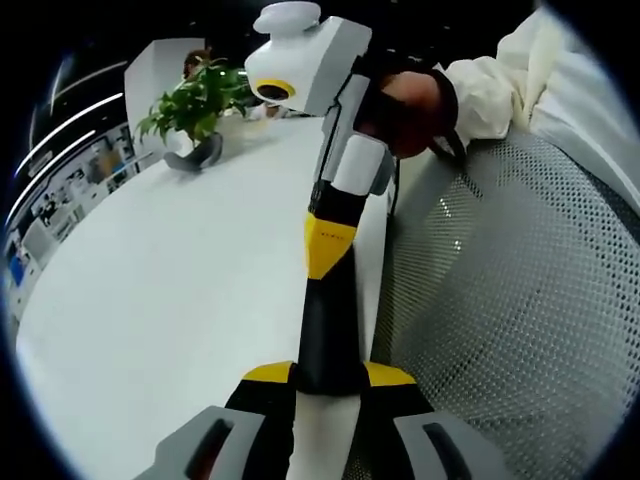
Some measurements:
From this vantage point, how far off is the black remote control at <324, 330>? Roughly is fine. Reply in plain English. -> It's roughly 13 cm from the lens.
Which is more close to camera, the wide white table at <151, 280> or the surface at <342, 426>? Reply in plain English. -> That would be the surface at <342, 426>.
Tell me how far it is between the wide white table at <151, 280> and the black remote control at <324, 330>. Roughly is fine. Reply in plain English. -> Around 20 cm.
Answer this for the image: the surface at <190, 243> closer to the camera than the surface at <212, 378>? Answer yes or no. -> no
